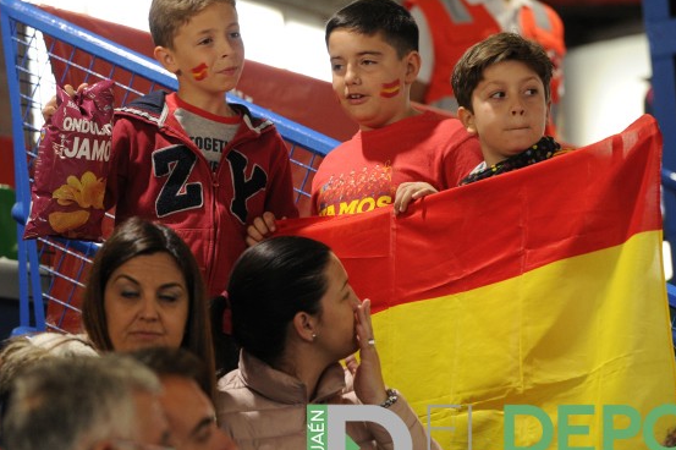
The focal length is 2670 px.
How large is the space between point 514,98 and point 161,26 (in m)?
1.06

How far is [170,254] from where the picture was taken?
247 inches

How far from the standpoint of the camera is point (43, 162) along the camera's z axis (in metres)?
7.04

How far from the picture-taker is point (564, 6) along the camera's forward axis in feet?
101

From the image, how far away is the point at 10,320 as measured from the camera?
943 cm

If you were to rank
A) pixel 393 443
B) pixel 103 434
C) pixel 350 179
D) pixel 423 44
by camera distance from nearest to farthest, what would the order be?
pixel 103 434
pixel 393 443
pixel 350 179
pixel 423 44

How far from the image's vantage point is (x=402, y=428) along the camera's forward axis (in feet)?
19.8

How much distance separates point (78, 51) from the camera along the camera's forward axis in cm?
832

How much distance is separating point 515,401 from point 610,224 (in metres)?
0.49

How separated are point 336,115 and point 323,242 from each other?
3828 millimetres

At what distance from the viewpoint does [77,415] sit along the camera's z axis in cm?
433

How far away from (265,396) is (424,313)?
2.67ft

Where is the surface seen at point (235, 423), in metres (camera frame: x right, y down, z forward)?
(-0.23, 0.45, 6.03)

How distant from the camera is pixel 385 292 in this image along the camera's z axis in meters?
7.07

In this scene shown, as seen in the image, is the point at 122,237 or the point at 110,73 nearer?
the point at 122,237

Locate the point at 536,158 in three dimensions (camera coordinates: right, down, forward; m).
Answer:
(0.52, -0.18, 7.06)

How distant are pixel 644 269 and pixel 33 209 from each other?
1733mm

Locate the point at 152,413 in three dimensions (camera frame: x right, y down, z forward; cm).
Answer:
(-31, 32, 448)

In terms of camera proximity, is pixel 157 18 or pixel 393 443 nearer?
pixel 393 443

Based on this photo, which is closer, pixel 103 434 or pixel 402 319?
pixel 103 434

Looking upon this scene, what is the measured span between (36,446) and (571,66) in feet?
90.0

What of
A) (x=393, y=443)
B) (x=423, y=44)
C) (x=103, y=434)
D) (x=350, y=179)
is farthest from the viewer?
(x=423, y=44)

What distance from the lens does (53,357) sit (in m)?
5.38
